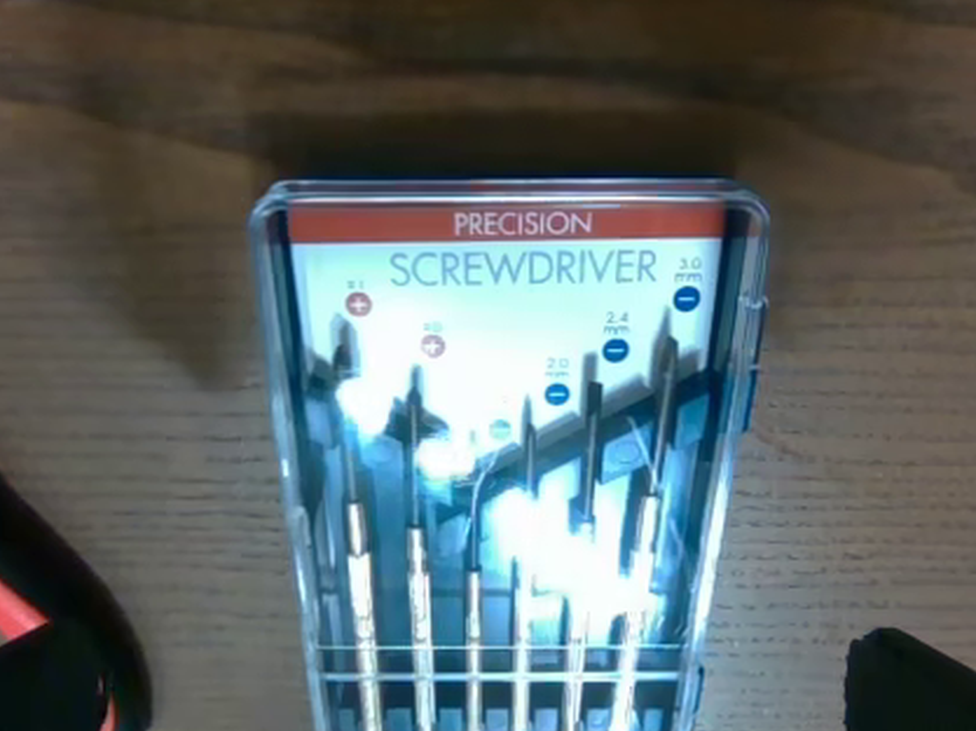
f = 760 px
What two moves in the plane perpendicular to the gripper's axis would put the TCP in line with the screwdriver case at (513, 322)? Shift 0.7 centimeters to the right and 3.0 centimeters up.
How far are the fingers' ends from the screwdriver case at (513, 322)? Estimated at 5.2 centimeters.
